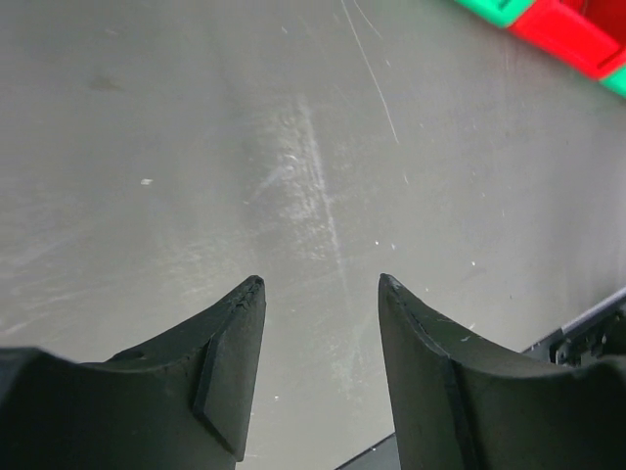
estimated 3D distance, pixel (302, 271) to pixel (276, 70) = 14 cm
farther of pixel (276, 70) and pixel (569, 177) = pixel (569, 177)
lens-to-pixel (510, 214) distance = 36 cm
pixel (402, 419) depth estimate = 10 cm
